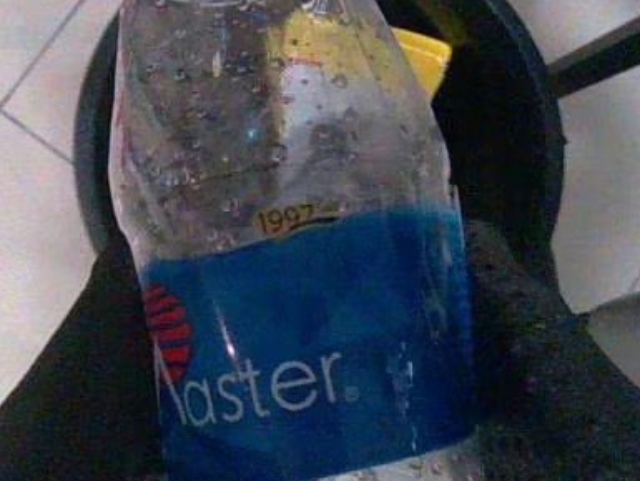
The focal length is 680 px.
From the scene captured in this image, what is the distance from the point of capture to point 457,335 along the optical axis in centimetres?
7.9

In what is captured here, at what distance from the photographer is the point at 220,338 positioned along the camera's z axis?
69 millimetres

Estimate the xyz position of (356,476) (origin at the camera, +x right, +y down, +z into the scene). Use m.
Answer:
(0.004, 0.024, 0.071)

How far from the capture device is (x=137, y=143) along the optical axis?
0.081m

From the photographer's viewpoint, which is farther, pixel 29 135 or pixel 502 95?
pixel 29 135

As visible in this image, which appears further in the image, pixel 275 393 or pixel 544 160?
pixel 544 160

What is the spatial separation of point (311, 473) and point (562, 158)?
33.1cm

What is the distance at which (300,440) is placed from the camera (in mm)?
69

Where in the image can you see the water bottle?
[288,295]

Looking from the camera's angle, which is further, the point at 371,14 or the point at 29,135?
the point at 29,135

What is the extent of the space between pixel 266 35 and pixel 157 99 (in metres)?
0.016

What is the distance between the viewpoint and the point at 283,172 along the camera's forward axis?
7.4 cm

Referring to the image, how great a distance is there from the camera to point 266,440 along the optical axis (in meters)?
0.069

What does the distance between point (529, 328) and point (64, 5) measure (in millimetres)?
545

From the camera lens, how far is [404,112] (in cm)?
8.4

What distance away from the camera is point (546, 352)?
7.2 cm

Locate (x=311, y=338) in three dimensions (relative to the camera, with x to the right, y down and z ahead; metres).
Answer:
(-0.001, 0.010, 0.068)
